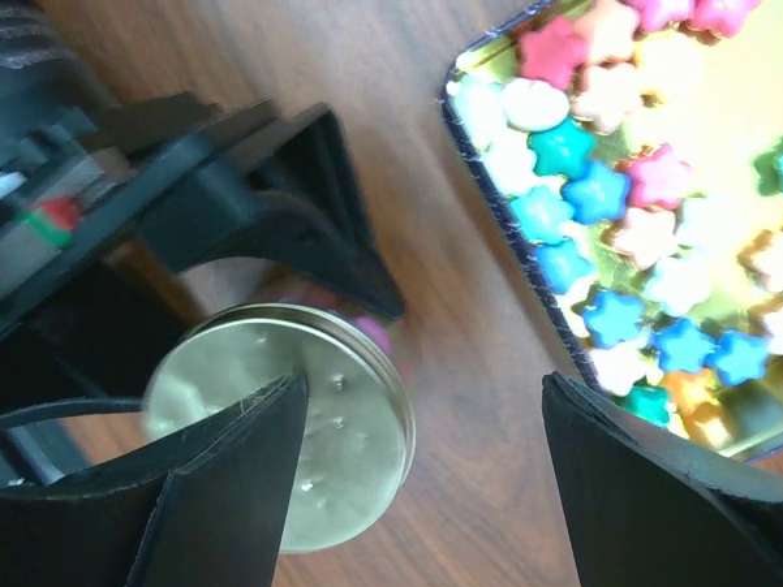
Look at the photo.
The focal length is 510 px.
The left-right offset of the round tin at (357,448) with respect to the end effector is 2.0 centimeters to the left.
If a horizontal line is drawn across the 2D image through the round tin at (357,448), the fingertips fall above it.
